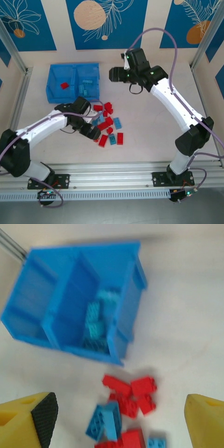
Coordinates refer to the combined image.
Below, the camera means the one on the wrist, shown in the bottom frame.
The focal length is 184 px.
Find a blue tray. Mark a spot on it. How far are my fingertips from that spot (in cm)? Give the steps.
Where the fingertips would meet: pixel (120, 401), depth ≈ 9.4 cm
Blue tray: pixel (69, 270), depth ≈ 40.0 cm
Forward = object depth − fingertip depth = 40.0 − 9.4 = 30.6 cm
Right of the fingertips ≈ -10.6 cm
Down from the fingertips ≈ -17.6 cm
Total distance = √(forward² + right² + down²) = √(30.6² + (-10.6)² + (-17.6)²) = 36.9 cm
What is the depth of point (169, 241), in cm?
46.4
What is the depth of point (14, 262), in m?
0.709
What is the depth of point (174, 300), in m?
0.411
